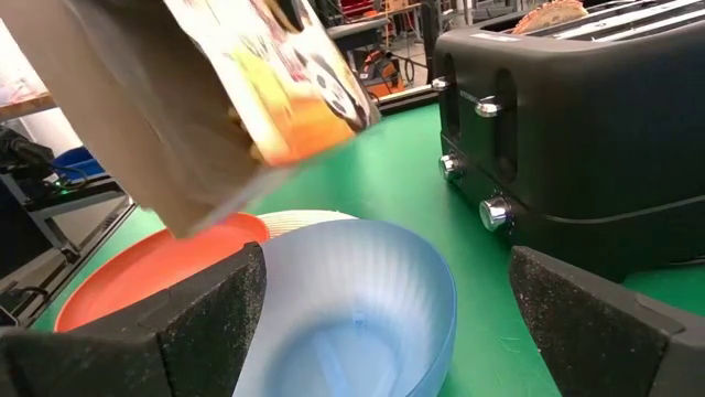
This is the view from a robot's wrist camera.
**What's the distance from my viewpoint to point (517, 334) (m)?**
0.234 meters

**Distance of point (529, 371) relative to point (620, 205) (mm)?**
121 millimeters

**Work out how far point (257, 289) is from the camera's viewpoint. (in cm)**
10.3 centimeters

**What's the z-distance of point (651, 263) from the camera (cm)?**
24.8 centimeters

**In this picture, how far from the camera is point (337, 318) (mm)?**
270 millimeters

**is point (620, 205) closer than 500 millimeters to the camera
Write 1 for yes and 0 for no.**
1

